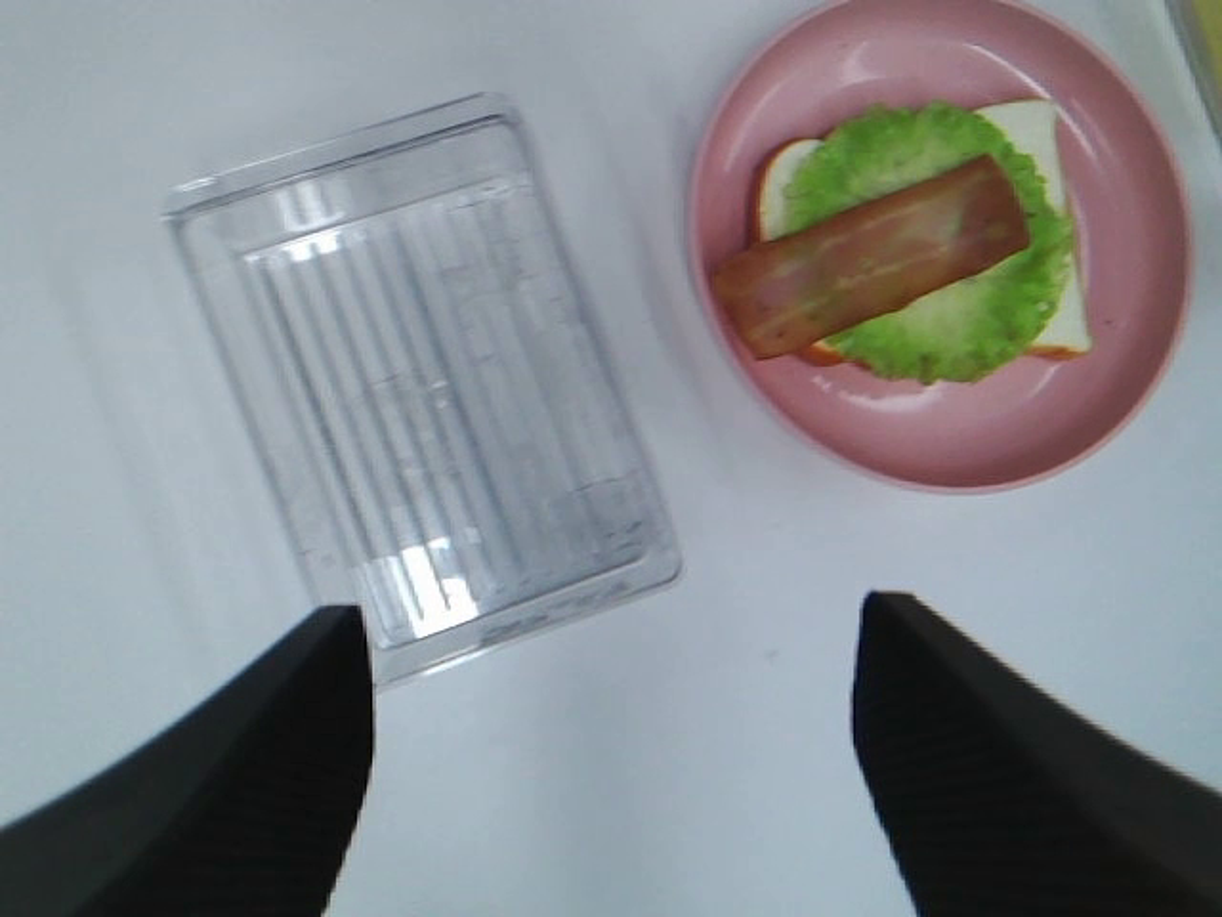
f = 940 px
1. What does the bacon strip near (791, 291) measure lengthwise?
12.2 cm or so.
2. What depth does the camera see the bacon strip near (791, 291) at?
Roughly 37.3 cm.
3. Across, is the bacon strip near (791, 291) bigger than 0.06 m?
no
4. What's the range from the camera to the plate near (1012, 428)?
Estimated at 40.2 cm.
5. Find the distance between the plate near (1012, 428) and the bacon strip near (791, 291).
Around 11.7 cm, point to point.
